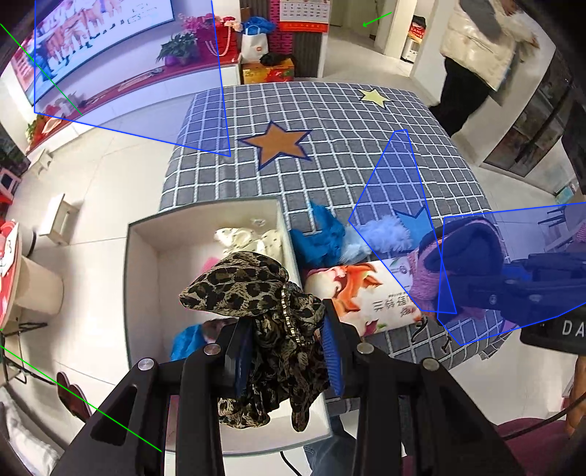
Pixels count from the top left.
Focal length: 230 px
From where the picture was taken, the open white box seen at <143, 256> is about 27.0 cm away.
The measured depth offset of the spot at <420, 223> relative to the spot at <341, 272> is 10.7 cm.
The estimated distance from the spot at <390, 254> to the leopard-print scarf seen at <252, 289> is 31.1 cm.
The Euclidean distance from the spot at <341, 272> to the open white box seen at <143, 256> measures 26.9 cm.
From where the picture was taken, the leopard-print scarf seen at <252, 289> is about 9.9 cm away.
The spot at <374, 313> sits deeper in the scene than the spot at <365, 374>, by 18.1 cm.
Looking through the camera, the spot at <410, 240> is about 30.9 cm away.
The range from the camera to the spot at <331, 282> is 26.3 cm.
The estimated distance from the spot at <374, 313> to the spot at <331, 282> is 6.5 cm.
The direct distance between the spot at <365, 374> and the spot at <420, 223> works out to 39.4 cm.
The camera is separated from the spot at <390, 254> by 34.8 cm.
